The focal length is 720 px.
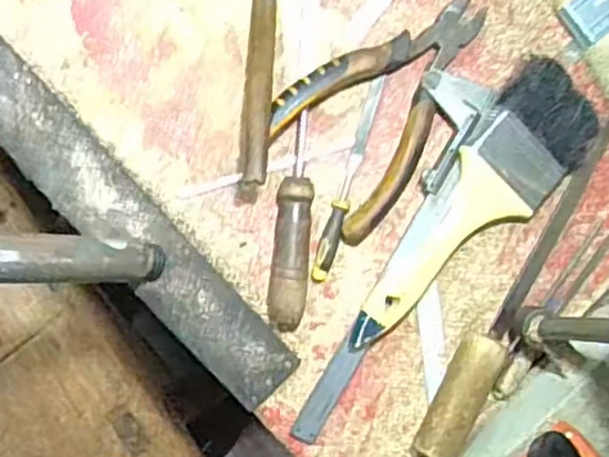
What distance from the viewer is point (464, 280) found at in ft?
1.413

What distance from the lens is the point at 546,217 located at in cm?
43.2

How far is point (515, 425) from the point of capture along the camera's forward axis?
0.400 m

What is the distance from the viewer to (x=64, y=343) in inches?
24.45

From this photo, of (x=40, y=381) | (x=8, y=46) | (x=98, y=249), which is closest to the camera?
(x=98, y=249)

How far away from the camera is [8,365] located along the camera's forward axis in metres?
0.614

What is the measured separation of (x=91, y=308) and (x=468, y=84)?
38.6cm

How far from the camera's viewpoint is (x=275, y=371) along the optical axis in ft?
1.367

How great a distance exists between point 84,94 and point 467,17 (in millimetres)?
226

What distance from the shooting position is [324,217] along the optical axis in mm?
418

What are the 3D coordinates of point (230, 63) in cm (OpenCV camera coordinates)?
(-4.3, -9.5, 41.5)

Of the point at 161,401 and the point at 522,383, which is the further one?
the point at 161,401

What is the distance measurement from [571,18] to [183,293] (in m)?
0.278

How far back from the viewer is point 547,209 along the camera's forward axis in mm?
433

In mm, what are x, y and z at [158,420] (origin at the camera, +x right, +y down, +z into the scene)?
(-125, 165, 626)

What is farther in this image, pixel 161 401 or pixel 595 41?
pixel 161 401

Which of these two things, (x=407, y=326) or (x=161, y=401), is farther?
(x=161, y=401)

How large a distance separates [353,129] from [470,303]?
0.125 m

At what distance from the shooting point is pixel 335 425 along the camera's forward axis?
42.7 cm

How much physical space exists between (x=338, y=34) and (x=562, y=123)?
13.9 centimetres

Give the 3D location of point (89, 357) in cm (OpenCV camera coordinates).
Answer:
(-18.4, 11.0, 62.3)

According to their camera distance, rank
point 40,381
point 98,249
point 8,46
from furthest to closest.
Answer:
1. point 40,381
2. point 8,46
3. point 98,249

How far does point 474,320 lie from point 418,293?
4.5 cm
